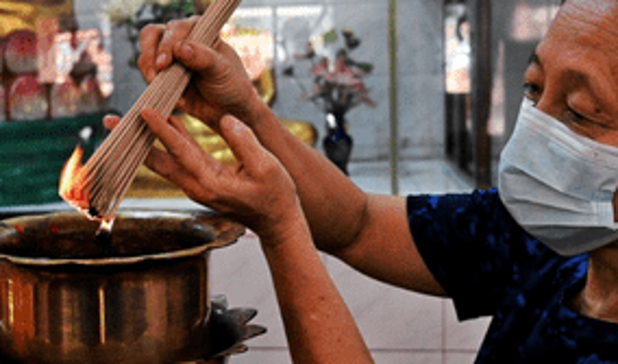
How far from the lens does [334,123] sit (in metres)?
3.05

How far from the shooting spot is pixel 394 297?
2.66m

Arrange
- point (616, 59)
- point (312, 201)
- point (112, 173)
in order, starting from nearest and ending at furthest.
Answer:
point (112, 173) → point (616, 59) → point (312, 201)

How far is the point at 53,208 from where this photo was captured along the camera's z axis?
2.96 meters

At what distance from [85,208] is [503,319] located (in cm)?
61

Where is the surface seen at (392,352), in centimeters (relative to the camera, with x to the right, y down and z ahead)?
(23, 48, 270)

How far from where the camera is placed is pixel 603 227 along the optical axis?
1076mm

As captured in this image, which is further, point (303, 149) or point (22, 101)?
point (22, 101)

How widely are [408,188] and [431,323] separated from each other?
444 mm

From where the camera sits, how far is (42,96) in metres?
3.03

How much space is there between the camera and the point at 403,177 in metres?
2.94

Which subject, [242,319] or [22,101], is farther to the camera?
[22,101]

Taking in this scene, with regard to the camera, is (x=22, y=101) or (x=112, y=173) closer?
(x=112, y=173)

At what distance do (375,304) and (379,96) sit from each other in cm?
71

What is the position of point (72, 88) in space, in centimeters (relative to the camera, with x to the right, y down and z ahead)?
(-81, -32, 306)

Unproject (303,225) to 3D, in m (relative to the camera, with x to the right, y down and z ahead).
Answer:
(-0.01, 0.04, 0.95)

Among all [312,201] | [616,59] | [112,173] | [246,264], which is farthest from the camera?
[246,264]

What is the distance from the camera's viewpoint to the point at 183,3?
120 inches

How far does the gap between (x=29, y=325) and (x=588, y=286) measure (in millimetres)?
692

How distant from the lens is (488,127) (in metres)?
2.92

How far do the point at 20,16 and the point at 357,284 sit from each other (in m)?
1.47

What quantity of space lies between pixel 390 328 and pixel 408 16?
3.15ft

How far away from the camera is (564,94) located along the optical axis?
1039 mm
